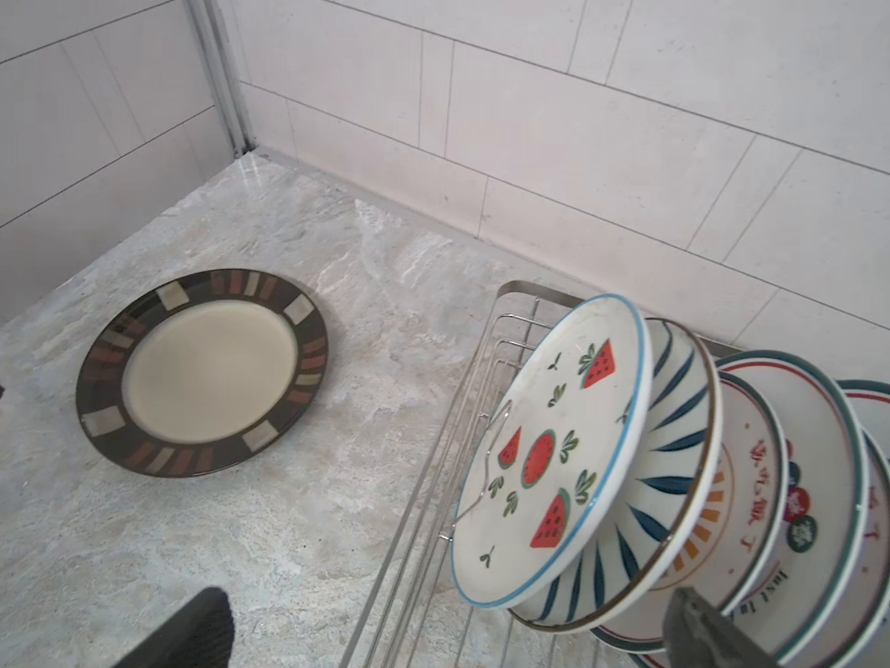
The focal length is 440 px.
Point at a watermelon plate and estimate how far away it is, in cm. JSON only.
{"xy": [552, 455], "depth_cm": 28.7}
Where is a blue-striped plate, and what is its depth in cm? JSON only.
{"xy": [669, 482], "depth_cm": 23.0}
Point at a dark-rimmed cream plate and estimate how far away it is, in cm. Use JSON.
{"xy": [205, 373], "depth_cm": 43.3}
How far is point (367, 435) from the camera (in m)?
0.419
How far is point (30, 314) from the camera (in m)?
0.476
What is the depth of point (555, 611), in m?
0.256
